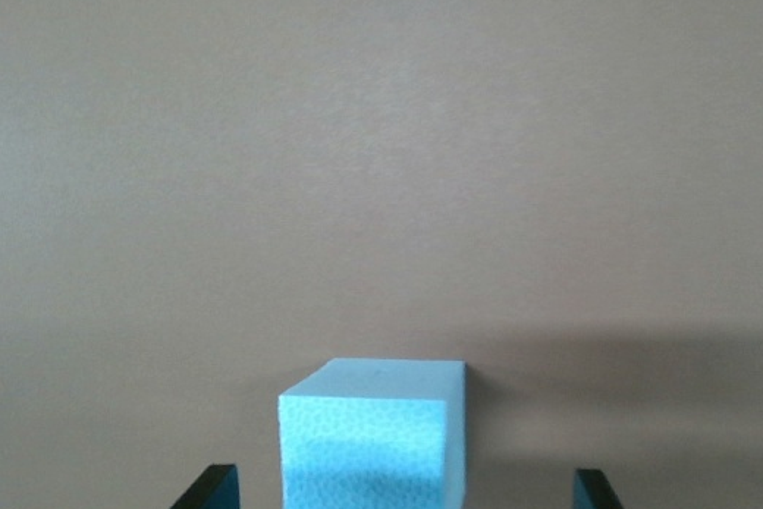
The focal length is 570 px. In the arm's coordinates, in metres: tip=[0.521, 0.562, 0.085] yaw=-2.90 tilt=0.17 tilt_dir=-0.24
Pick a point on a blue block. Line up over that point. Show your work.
Blue block: pixel (371, 429)
Spot straight below the gripper: (419, 464)
Gap right in the picture ≈ -0.015 m
Gap up in the picture ≈ 0.011 m
Picture right, in the arm's axes = (cos(yaw), sin(yaw)) = (cos(-2.90), sin(-2.90)) = (-0.971, -0.239)
Picture up, in the arm's axes = (-sin(yaw), cos(yaw)) = (0.239, -0.971)
Move = gap right × picture right + gap up × picture up = -0.015 × (-0.971, -0.239) + 0.011 × (0.239, -0.971) = (0.017, -0.007) m
Goal = tip + move = (0.521, 0.562) + (0.017, -0.007) = (0.538, 0.555) m
Distance to move = √(0.017² + (-0.007)²) = 0.018 m
Lined up to begin with (within 0.02 m)? 0.018 < 0.02, so yes
